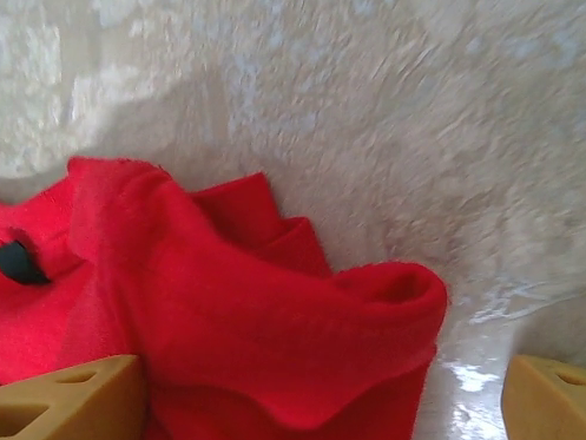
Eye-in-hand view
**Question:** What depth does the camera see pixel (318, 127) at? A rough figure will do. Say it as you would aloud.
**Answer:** ten centimetres

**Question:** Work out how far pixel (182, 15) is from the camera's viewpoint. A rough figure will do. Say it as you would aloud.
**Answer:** eleven centimetres

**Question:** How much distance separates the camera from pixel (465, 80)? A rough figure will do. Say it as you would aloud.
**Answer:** eight centimetres

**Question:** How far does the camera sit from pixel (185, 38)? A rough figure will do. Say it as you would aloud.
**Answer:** eleven centimetres

